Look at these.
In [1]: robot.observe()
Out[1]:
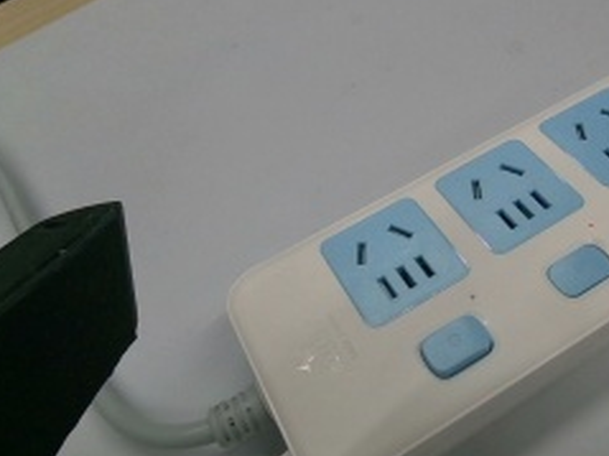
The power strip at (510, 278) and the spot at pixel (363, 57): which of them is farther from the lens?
the spot at pixel (363, 57)

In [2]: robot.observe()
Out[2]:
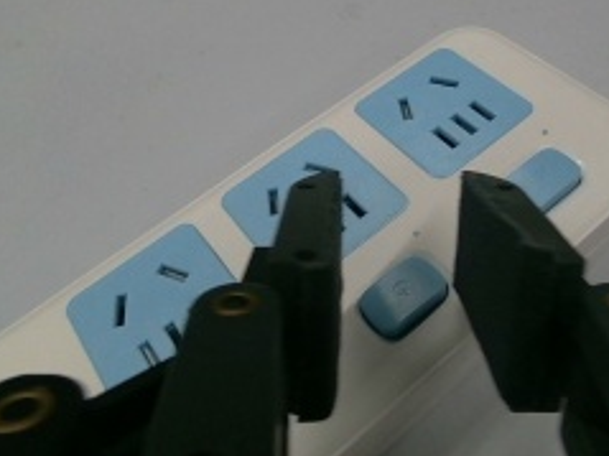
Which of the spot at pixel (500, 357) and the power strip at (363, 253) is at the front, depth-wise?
the spot at pixel (500, 357)

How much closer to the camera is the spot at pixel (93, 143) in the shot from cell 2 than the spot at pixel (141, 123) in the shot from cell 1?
6.9 cm

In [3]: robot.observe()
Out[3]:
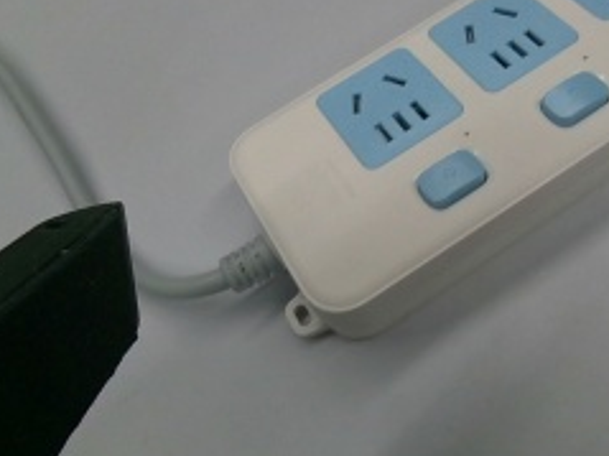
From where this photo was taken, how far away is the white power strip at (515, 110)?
15.0 cm

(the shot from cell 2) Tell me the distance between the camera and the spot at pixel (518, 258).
7.4 cm

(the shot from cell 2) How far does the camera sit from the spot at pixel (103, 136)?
20.1 cm

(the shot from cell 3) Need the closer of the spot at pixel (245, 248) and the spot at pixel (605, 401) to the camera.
the spot at pixel (605, 401)

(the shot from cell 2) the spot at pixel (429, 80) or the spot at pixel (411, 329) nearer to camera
the spot at pixel (411, 329)

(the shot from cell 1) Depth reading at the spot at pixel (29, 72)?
31.1 cm

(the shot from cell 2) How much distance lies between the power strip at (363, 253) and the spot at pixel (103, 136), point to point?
12.1 cm

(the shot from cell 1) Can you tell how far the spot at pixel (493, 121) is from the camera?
22.2 cm

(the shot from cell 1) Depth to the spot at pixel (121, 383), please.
19.4 cm

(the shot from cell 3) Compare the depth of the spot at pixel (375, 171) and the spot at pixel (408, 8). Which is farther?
the spot at pixel (408, 8)

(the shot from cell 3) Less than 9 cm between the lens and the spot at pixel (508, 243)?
nope

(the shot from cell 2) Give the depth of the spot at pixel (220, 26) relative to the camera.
22.0 cm

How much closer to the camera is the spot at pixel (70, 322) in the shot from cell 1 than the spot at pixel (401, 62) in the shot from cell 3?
9.0 cm

